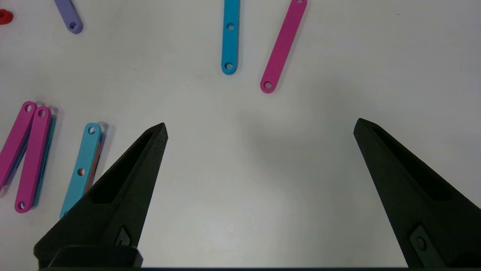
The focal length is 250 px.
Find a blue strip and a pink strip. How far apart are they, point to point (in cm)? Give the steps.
Blue strip: at (229, 16), depth ~ 29.4 cm
Pink strip: at (39, 132), depth ~ 29.6 cm
Offset across the image ~ 27.2 cm
Depth offset = 29.6 - 29.4 = 0.2 cm
Distance = sqrt(offset across the image**2 + depth offset**2) = sqrt(27.2**2 + 0.2**2) = 27.2 cm
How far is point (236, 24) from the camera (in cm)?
29.2
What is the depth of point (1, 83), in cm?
32.7
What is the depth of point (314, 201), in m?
0.26
